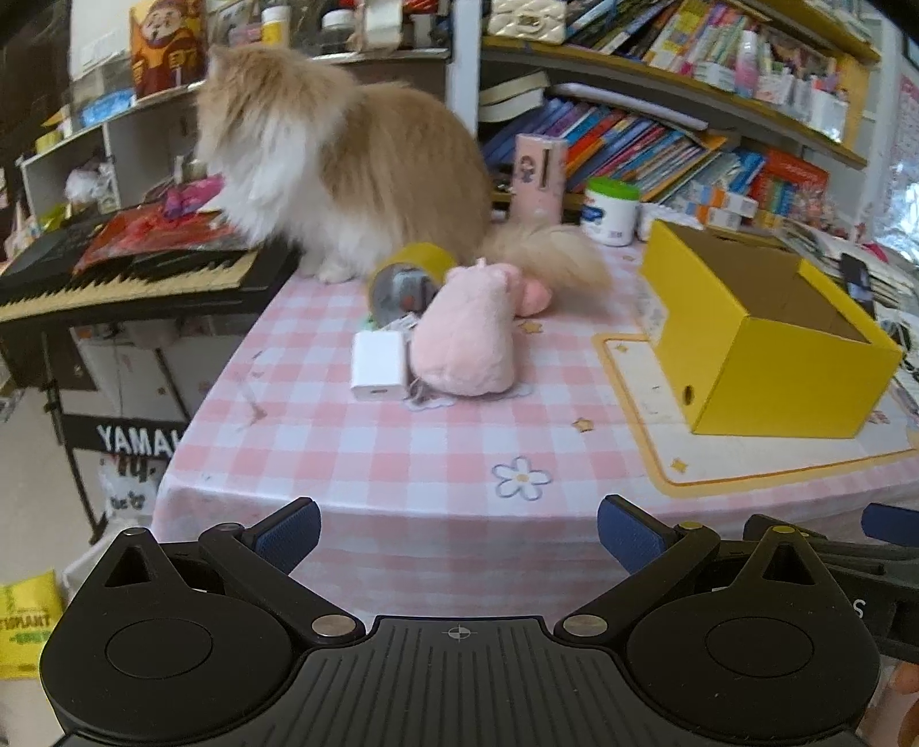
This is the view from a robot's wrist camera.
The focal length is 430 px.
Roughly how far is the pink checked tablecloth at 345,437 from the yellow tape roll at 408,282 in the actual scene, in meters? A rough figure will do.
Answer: 0.15 meters.
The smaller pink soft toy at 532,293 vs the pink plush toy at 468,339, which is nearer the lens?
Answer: The pink plush toy.
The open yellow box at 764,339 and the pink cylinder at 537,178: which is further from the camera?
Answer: The pink cylinder.
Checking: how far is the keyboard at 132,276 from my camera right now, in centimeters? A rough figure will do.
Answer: 50 centimeters.
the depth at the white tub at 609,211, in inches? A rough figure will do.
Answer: 24 inches.
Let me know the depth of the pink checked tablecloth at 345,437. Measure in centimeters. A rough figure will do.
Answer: 32 centimeters.
